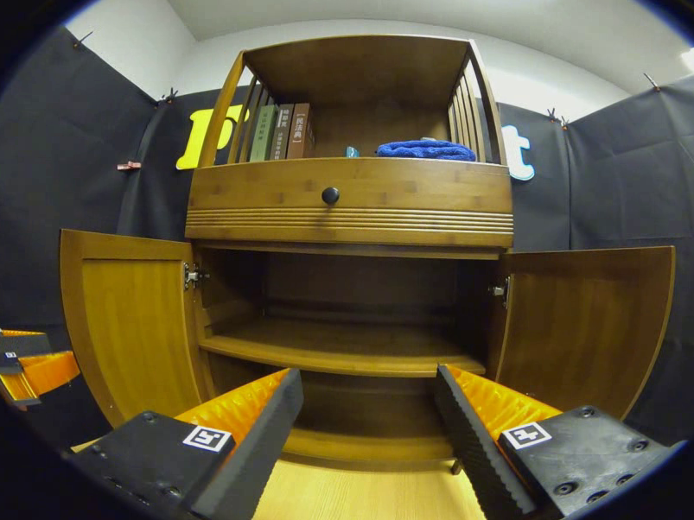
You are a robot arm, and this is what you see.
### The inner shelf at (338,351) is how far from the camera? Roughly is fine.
51 cm.

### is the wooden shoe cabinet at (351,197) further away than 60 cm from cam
No.

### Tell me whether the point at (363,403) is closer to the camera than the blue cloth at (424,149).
No.

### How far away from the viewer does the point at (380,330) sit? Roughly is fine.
66 cm.

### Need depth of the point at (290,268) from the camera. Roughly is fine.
80 cm.

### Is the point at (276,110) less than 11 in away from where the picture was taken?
No.

